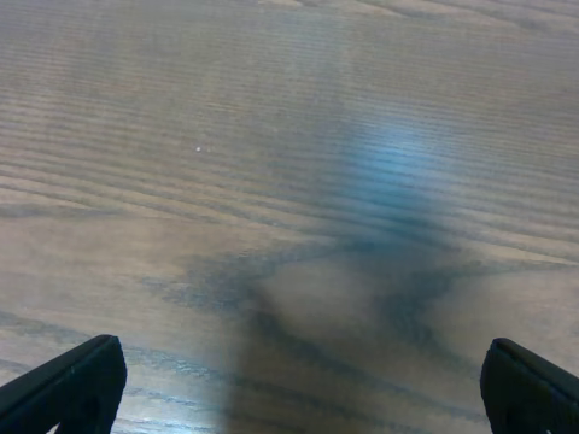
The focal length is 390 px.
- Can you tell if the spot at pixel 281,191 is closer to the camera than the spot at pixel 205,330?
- nope
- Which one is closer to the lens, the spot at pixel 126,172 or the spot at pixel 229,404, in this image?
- the spot at pixel 229,404
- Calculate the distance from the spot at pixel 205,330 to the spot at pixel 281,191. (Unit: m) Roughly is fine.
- 0.09 meters
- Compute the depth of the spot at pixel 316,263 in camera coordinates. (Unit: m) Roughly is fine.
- 0.21 meters
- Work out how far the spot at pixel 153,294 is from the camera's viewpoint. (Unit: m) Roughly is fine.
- 0.20 meters
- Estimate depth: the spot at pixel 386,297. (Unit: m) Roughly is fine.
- 0.20 meters
